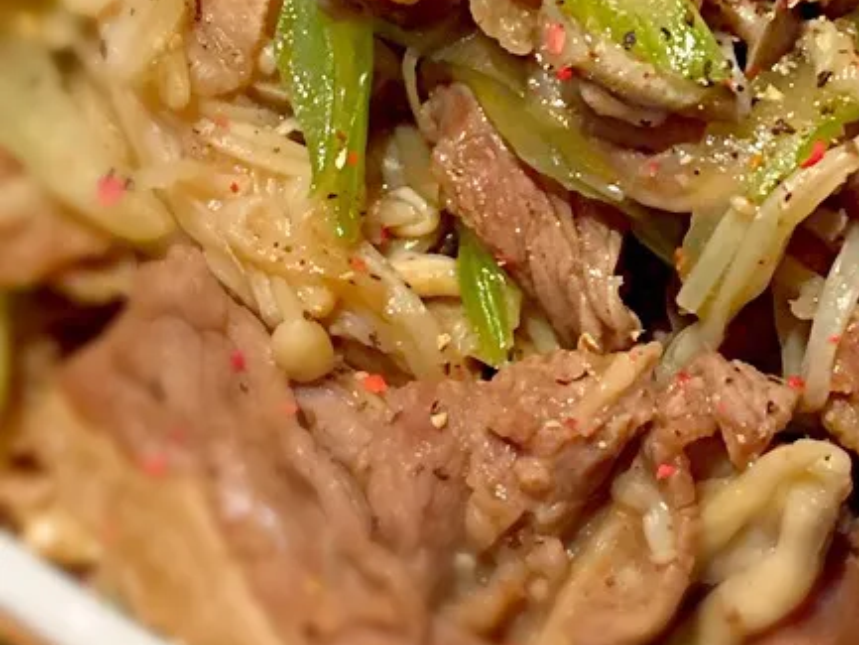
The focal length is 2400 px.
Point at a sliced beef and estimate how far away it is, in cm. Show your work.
Location: (393, 511)
Opposite edges: (42, 463), (691, 558)
Apparent span = √((691 − 42)² + (558 − 463)²) = 656 px
Physical span ≈ 6.6 cm
Distance = focal length × physical span ÷ apparent span = 2400 × 6.6 ÷ 656 = 24.1 cm
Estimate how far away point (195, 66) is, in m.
0.262
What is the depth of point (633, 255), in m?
0.269
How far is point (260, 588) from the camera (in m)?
0.229
